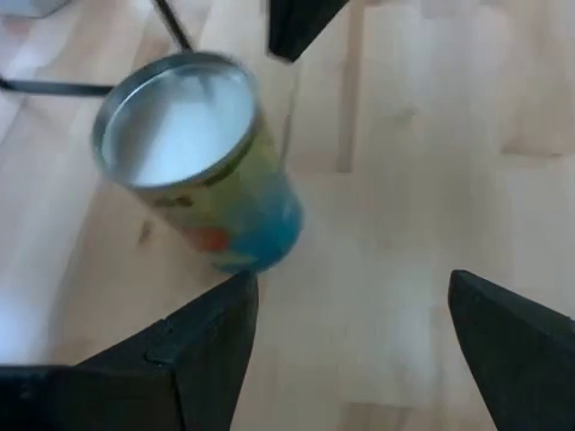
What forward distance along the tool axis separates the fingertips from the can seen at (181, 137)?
5.5 cm.

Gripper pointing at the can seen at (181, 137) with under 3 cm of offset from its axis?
No.

